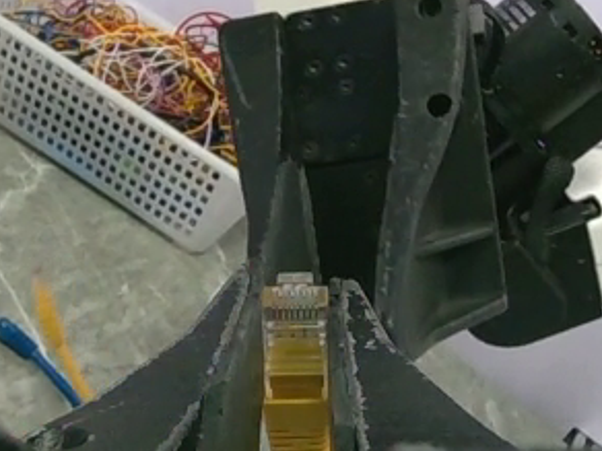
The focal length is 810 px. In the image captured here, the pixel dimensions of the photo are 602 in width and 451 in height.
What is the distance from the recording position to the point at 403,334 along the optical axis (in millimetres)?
186

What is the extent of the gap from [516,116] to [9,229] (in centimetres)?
42.9

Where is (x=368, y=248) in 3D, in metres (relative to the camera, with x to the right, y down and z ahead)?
(0.021, 0.007, 0.255)

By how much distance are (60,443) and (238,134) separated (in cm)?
17.0

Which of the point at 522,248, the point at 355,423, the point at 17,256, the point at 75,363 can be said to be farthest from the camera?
the point at 17,256

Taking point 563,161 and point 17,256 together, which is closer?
point 563,161

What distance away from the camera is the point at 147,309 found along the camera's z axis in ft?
2.040

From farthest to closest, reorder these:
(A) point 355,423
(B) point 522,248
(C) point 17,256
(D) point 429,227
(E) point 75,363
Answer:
1. (C) point 17,256
2. (E) point 75,363
3. (B) point 522,248
4. (D) point 429,227
5. (A) point 355,423

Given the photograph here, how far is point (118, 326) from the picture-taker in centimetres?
58.7

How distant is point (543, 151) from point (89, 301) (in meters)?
0.374

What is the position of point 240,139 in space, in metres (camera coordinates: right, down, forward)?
(-0.018, -0.026, 0.238)

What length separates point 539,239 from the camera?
34.2 cm

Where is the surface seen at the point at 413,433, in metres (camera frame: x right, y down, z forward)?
(0.011, 0.020, 0.079)

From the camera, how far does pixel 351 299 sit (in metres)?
0.130

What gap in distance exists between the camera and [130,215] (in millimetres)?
725

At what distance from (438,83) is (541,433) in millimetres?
642

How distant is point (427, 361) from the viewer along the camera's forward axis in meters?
0.791

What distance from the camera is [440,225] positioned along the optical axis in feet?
0.772

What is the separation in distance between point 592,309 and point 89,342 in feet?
1.115

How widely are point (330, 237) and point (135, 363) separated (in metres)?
0.343

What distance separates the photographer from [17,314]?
54.3 centimetres

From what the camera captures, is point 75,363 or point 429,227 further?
point 75,363

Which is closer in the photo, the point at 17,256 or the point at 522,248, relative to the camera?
the point at 522,248
